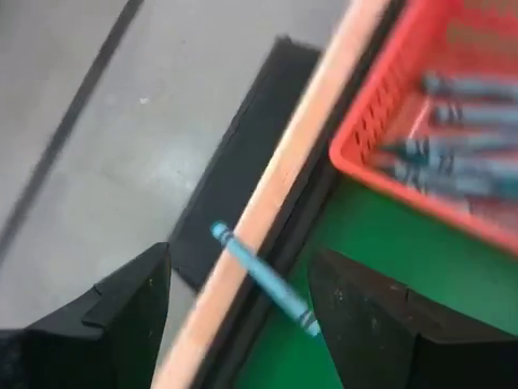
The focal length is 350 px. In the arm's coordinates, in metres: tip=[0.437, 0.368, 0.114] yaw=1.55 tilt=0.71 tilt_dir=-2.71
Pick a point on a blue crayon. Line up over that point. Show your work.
Blue crayon: at (273, 284)
Where the gripper would land: (287, 275)
Gap right in the picture ≈ -0.006 m
Gap up in the picture ≈ -0.005 m
Picture right, in the arm's axes = (cos(yaw), sin(yaw)) = (cos(1.55), sin(1.55)) = (0.021, 1.000)
Picture up, in the arm's axes = (-sin(yaw), cos(yaw)) = (-1.000, 0.021)
Move = gap right × picture right + gap up × picture up = -0.006 × (0.021, 1.000) + (-0.005) × (-1.000, 0.021) = (0.005, -0.006) m
Goal = tip + move = (0.437, 0.368) + (0.005, -0.006) = (0.442, 0.362) m
Distance to move = √(0.005² + (-0.006)²) = 0.008 m
Lined up before the move (within 0.02 m)? 0.008 < 0.02, so yes
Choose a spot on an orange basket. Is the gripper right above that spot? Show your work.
Orange basket: at (460, 37)
Where the gripper would land: (287, 275)
Gap right in the picture ≈ 0.102 m
Gap up in the picture ≈ 0.121 m
Picture right, in the arm's axes = (cos(yaw), sin(yaw)) = (cos(1.55), sin(1.55)) = (0.021, 1.000)
Picture up, in the arm's axes = (-sin(yaw), cos(yaw)) = (-1.000, 0.021)
Move = gap right × picture right + gap up × picture up = 0.102 × (0.021, 1.000) + 0.121 × (-1.000, 0.021) = (-0.119, 0.105) m
Goal = tip + move = (0.437, 0.368) + (-0.119, 0.105) = (0.318, 0.473) m
Distance to move = √((-0.119)² + 0.105²) = 0.159 m
Lined up (within 0.02 m)? 0.159 ≥ 0.02, so no
